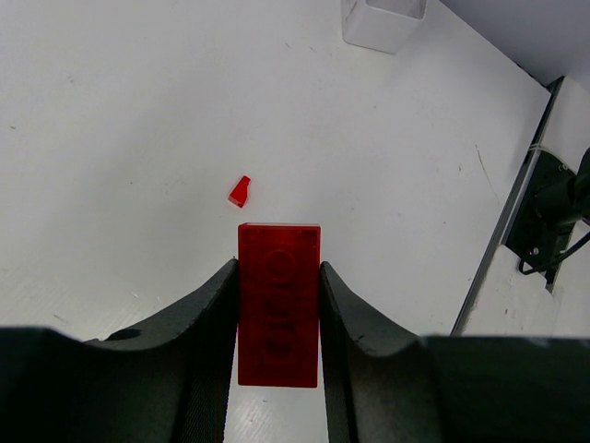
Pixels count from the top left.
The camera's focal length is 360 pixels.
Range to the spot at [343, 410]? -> 7.9cm or so.
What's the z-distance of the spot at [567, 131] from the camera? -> I'd say 61.6cm.
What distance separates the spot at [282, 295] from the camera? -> Depth: 14.2cm.
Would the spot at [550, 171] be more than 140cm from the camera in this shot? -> no
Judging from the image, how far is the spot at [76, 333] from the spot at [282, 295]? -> Approximately 30.0cm.
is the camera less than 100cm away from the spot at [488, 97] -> yes
